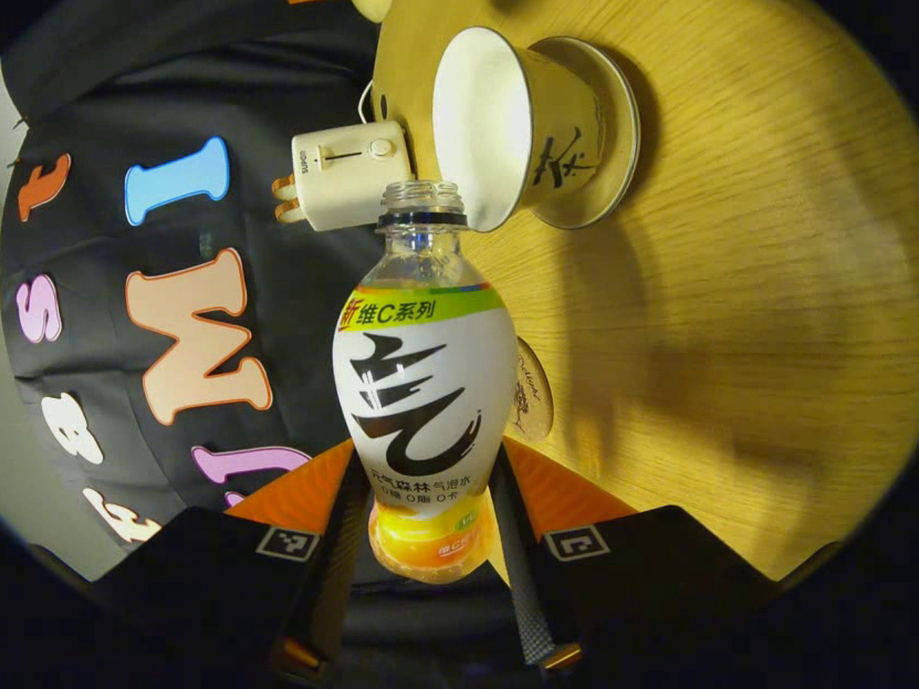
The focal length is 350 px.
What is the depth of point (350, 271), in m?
0.69
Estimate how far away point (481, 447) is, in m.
0.10
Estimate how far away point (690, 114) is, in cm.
8.2
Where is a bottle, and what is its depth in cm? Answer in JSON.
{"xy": [424, 336], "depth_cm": 8.7}
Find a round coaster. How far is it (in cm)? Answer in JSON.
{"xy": [532, 414], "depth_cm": 26.0}
